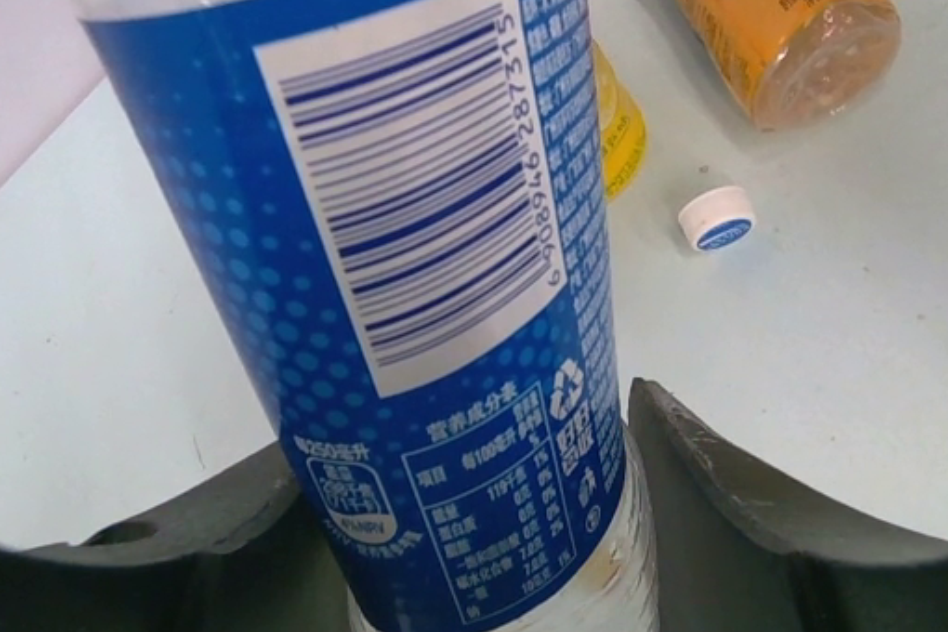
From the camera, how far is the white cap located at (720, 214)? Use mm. 301mm.
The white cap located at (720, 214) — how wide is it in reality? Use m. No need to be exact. 0.03m.
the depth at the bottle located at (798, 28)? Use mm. 273mm.
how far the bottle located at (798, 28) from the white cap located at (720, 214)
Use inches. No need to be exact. 3in.
